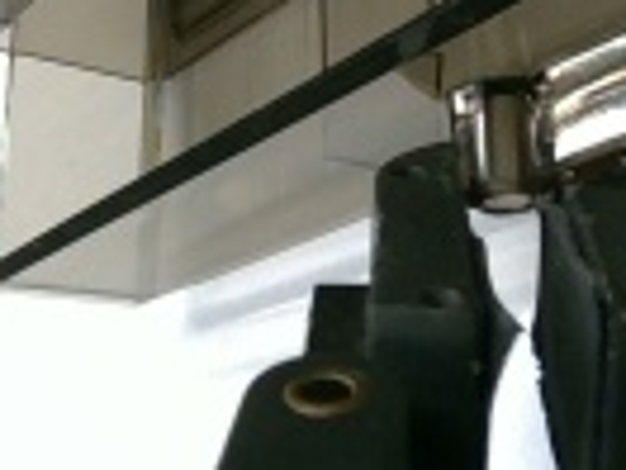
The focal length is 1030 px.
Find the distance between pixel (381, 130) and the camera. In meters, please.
0.108 m.
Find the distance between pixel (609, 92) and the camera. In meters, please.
0.086 m.
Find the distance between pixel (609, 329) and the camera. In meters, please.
0.070 m.
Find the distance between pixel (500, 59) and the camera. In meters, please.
0.090 m.
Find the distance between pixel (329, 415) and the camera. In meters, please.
0.067 m.
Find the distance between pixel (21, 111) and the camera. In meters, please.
0.181 m.
